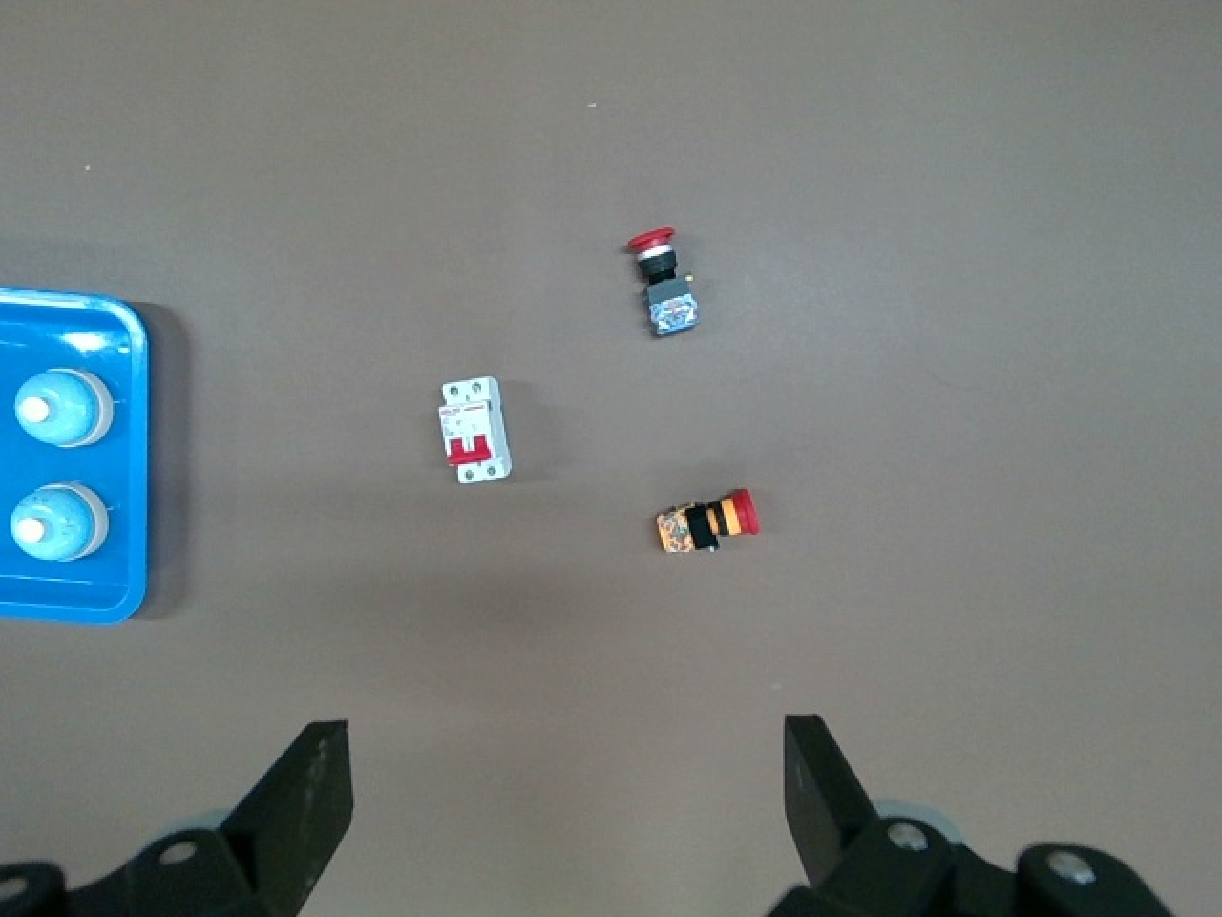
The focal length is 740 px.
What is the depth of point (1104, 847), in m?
0.63
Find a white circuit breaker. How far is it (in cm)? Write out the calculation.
Position in the image: (472, 425)
Edge pixels: (466, 381), (481, 479)
Size in the image = √((481 − 466)² + (479 − 381)²) = 99 px
True size ≈ 7.5 cm
Distance from the camera = focal length × true size ÷ size in the image = 740 × 7.5 ÷ 99 = 56.1 cm
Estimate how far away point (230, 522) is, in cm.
61.6
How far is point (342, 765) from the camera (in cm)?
14.6
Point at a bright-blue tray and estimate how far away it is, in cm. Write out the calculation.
Position in the image: (96, 335)
Edge pixels: (74, 295), (74, 621)
Size in the image = 621 − 295 = 326 px
True size ≈ 26.2 cm
Distance from the camera = focal length × true size ÷ size in the image = 740 × 26.2 ÷ 326 = 59.5 cm
